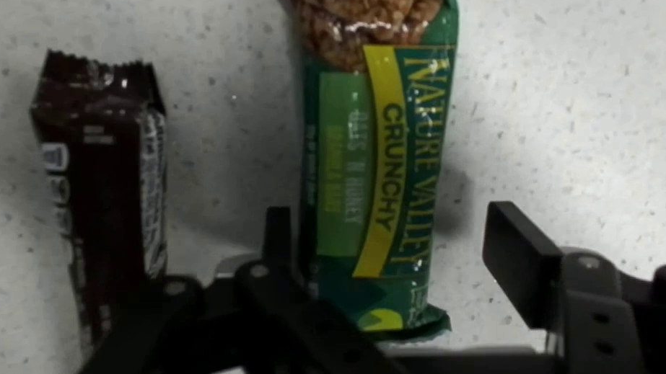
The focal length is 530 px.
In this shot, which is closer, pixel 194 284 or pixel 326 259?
pixel 194 284

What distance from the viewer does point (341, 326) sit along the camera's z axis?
0.09 m

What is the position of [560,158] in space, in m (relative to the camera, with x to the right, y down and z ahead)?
(0.074, -0.009, 0.178)

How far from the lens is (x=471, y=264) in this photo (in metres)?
0.19

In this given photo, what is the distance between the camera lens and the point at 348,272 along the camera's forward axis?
0.15 m

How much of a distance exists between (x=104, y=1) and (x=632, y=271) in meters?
0.20

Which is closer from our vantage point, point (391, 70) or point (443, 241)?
point (391, 70)

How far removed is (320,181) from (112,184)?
0.179 feet

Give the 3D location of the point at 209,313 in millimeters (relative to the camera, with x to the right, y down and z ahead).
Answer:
(-26, 27, 111)

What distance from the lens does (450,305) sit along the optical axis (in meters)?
0.19

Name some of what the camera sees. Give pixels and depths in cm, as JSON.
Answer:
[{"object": "green wrapper", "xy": [378, 161], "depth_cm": 14.4}]

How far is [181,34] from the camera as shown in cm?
14.8

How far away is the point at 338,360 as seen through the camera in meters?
0.08

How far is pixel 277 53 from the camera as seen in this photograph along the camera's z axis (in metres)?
0.15

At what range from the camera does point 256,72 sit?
0.15 m

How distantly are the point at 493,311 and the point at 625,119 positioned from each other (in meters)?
0.08

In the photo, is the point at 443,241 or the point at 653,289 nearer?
the point at 653,289
